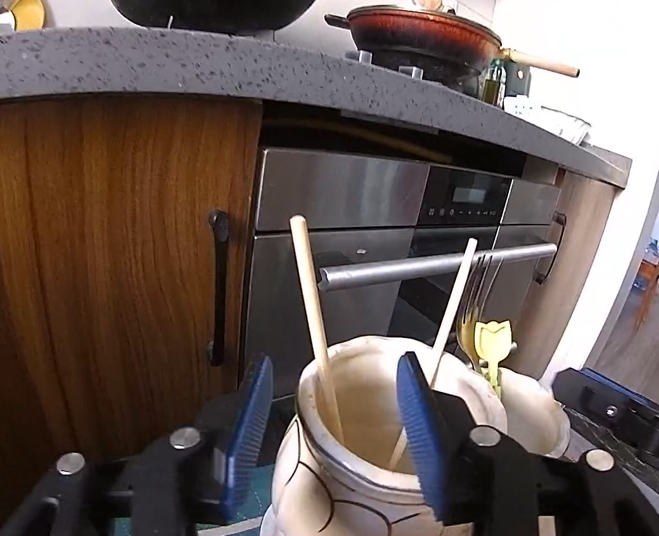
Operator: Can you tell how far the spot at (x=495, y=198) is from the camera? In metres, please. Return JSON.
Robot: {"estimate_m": 0.521}
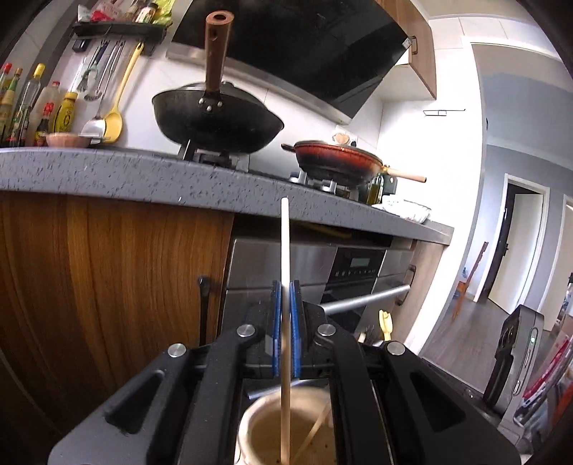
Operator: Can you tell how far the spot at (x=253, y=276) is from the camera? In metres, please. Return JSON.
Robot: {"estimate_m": 0.314}
